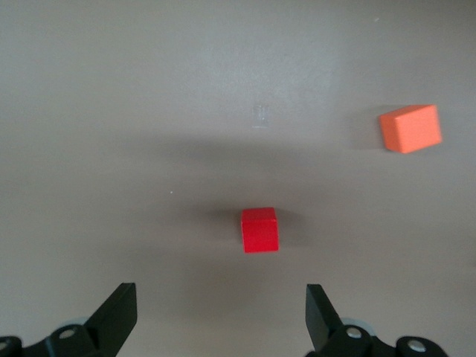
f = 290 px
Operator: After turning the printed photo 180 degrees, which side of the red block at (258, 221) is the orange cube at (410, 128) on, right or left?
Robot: left
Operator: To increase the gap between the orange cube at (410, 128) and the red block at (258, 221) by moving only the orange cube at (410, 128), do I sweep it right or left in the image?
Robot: right
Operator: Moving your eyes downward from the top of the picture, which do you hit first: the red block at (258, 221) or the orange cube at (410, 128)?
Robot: the orange cube
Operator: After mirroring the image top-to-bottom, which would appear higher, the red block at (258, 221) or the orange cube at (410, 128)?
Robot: the red block
